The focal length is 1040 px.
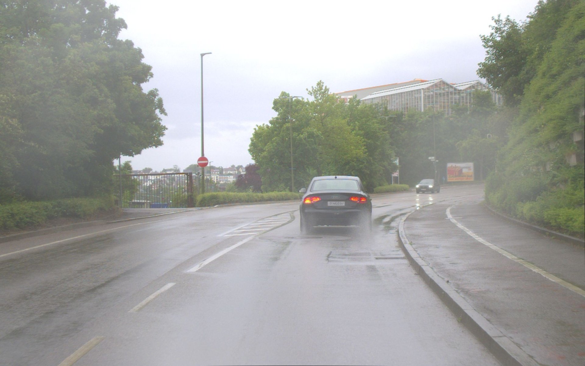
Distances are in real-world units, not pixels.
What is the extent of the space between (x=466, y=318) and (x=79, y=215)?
19846 millimetres

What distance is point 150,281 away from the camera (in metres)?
13.8

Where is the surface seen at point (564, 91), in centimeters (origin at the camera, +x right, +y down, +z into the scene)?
(834, -263, 3177)

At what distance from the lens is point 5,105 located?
23.9 meters

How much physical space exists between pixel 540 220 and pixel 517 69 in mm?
37252

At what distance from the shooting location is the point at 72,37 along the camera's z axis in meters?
33.7

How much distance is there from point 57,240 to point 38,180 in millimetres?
7917

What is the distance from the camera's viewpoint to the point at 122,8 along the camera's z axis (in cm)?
3842

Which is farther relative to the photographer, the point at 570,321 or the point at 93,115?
the point at 93,115

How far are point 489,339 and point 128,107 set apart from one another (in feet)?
93.4

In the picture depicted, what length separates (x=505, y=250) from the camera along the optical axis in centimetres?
1734

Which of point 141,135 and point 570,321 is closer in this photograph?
point 570,321

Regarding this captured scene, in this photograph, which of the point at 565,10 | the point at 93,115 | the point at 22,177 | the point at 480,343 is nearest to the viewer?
the point at 480,343

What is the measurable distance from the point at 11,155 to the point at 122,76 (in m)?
10.4

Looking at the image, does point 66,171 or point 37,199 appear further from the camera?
point 66,171

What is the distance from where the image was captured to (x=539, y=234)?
827 inches

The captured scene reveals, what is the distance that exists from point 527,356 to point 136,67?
102 feet

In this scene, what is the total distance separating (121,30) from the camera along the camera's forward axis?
3771cm

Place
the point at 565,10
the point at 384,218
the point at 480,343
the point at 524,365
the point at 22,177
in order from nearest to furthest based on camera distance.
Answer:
1. the point at 524,365
2. the point at 480,343
3. the point at 384,218
4. the point at 22,177
5. the point at 565,10

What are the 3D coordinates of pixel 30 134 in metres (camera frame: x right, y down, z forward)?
(-6.01, -1.03, 24.12)

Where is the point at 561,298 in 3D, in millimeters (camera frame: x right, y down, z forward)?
(2850, 1240, 10960)

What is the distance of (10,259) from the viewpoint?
57.2 ft

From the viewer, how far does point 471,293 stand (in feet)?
38.2
